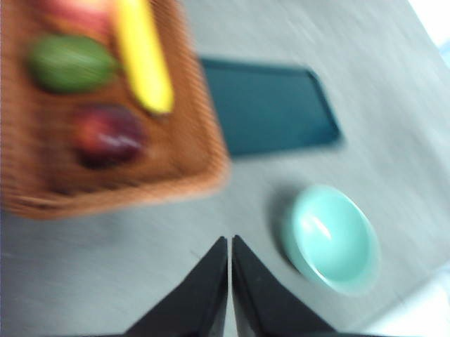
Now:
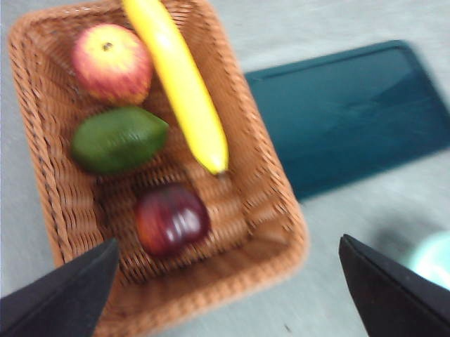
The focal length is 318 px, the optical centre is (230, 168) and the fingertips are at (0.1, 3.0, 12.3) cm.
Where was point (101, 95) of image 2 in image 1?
[61, 21]
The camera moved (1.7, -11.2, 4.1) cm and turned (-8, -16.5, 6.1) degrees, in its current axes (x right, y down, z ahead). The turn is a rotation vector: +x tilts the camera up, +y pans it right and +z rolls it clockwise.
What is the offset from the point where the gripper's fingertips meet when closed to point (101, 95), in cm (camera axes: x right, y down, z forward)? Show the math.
Match in image 1: (61, 21)
Lens distortion: small
With the camera's turn undone = (61, 21) rotated by (8, 16.5, -6.1) degrees = (142, -3)
Disparity in y = -3 - 95 = -98 px
Pixels from centre = -3 - 168 = -171 px
Depth = (focal length * move down - pixels from centre * move ahead) / disparity = (318 * (-11.2) - (-171) * 4.1) / (-98) = (-3561.6 - (-701.1)) / (-98) = -2860.5 / (-98) = 29.2 cm
Right of the camera = (x - centre x) * depth / focal length = (101 - 230) * 29.2 / 318 = -11.8 cm
Down from the camera = (y - centre y) * depth / focal length = (95 - 168) * 29.2 / 318 = -6.7 cm
From the fingertips = (right, down, depth) - fingertips = (-11.8, -6.7, 29.2) - (0.1, 3.0, 12.3) = (-11.9, -9.7, 16.9) cm
Is that point where the fingertips would close? no
